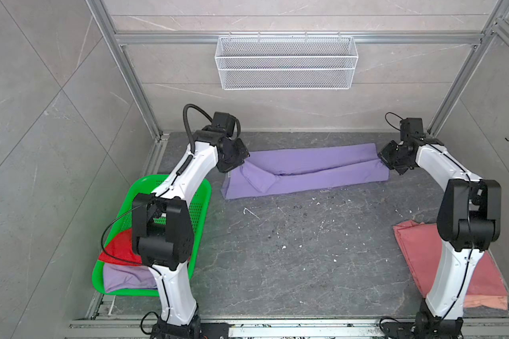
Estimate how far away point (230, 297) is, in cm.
82.1
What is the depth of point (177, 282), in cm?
56.5
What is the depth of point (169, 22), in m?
0.91
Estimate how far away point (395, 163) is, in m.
0.89
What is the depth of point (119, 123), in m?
1.01
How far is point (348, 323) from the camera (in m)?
0.78
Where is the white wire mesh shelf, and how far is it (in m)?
(330, 65), 0.898 m
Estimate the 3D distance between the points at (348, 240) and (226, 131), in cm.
52.2
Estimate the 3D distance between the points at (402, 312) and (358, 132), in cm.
68.2
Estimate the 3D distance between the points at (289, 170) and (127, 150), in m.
0.57
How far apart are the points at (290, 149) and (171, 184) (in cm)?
67.1
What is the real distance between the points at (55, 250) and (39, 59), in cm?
46.4
